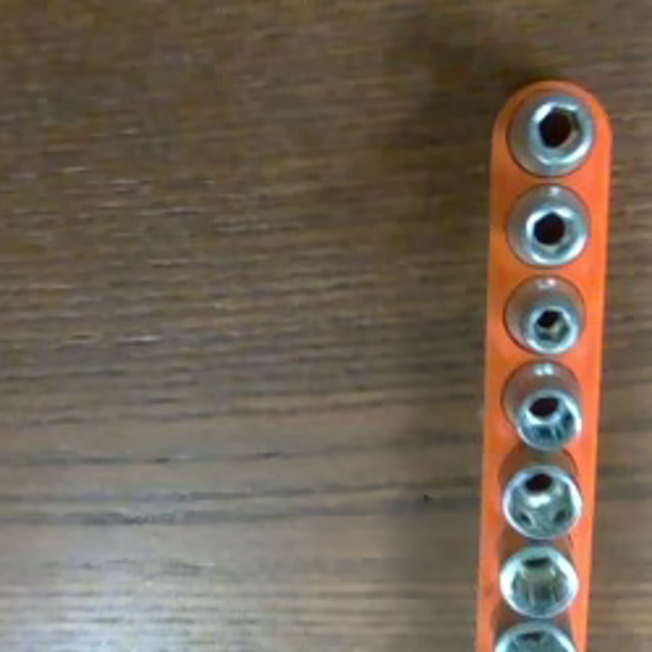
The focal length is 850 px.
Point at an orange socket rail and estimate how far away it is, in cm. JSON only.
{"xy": [548, 218], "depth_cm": 11.7}
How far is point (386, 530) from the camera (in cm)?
14.9
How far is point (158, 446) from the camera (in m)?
0.150
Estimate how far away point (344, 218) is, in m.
0.134
